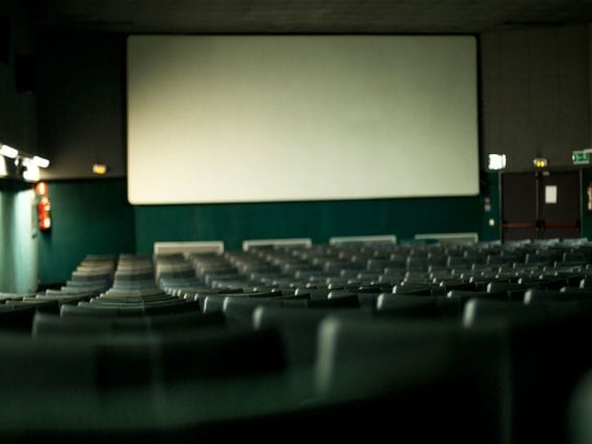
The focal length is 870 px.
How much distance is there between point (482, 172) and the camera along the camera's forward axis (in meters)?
25.4

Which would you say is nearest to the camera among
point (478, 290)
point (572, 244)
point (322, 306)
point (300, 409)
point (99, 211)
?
point (300, 409)

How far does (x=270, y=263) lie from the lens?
15.2 m

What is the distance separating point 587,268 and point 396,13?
1367 centimetres

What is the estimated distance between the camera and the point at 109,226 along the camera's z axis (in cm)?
2377

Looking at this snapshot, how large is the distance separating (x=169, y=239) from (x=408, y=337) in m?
23.0

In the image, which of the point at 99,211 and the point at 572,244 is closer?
the point at 572,244

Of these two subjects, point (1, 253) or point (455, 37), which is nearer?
point (1, 253)

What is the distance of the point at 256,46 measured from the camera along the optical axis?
80.1 feet

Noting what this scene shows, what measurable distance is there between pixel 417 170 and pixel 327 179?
8.68 feet

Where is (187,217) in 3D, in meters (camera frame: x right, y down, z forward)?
(-3.00, -0.13, 24.32)

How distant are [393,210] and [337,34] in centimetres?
526

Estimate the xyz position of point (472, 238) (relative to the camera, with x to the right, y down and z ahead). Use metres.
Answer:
(5.18, 0.50, 25.46)

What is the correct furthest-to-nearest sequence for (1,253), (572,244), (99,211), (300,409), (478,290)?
(99,211)
(572,244)
(1,253)
(478,290)
(300,409)

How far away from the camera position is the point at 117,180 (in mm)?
24070

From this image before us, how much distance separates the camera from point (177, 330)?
2.95 meters

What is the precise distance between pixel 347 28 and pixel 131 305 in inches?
788

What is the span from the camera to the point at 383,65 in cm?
2500

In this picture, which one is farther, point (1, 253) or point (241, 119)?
point (241, 119)

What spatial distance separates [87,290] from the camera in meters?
10.4

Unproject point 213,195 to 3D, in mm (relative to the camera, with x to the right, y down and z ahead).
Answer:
(-2294, -728, 24352)

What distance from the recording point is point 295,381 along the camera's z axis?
4.35ft

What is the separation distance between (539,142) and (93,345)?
80.5ft
